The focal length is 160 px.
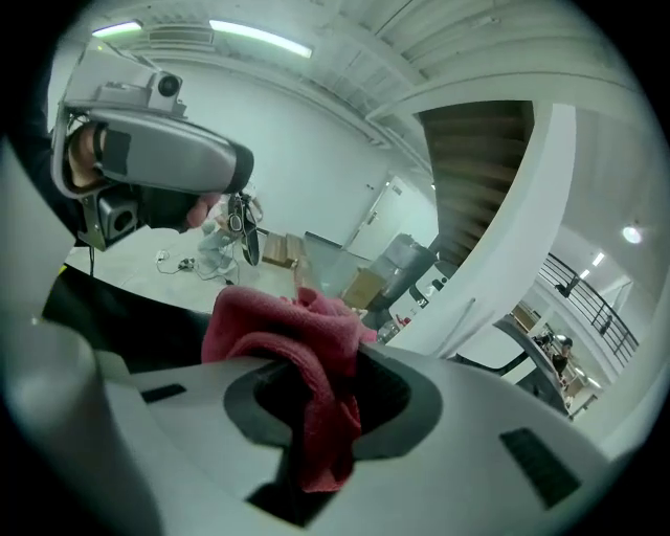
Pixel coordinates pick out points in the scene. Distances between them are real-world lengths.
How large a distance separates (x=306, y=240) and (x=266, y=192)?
121.5 centimetres

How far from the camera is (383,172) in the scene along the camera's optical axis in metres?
2.915

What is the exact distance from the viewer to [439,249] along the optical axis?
8.863 ft

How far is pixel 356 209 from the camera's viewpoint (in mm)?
3244

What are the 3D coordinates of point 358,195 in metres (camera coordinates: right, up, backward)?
(0.542, 1.443, -3.079)

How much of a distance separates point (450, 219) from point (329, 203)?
2.185m

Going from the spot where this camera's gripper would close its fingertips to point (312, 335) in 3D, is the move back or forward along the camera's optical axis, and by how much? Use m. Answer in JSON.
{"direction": "back", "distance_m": 0.022}

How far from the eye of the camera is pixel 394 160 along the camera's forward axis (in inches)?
110.64

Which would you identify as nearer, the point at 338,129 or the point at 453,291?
the point at 453,291

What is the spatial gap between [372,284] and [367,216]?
6.595ft

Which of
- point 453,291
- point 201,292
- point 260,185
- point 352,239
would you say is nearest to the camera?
point 453,291

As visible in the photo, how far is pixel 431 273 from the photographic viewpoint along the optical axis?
4.894 ft

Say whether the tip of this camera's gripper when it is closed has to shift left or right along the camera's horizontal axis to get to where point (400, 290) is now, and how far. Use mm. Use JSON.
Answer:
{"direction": "right", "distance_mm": 925}

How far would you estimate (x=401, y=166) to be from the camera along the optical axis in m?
2.907

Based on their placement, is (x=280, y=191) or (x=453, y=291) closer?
(x=453, y=291)

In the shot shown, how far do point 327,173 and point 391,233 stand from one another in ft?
6.868

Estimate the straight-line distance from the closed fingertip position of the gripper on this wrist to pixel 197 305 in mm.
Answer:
1701

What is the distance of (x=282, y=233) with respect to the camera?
3.116 metres

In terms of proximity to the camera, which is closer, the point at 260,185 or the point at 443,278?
the point at 443,278

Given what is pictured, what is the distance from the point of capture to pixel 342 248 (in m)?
3.646

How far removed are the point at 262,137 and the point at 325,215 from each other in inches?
72.65

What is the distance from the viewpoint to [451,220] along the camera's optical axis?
2.019 meters

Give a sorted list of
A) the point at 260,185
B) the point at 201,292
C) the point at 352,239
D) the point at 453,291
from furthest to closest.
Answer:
1. the point at 352,239
2. the point at 260,185
3. the point at 201,292
4. the point at 453,291

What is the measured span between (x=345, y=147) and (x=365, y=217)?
4.907ft

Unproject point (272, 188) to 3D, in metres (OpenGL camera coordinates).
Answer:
(-1.082, 1.385, -2.611)

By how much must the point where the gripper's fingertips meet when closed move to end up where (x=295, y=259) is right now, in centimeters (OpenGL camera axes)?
(-57.1, 14.8, -234.9)

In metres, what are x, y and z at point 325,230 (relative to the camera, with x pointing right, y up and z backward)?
(-0.156, 0.736, -3.338)
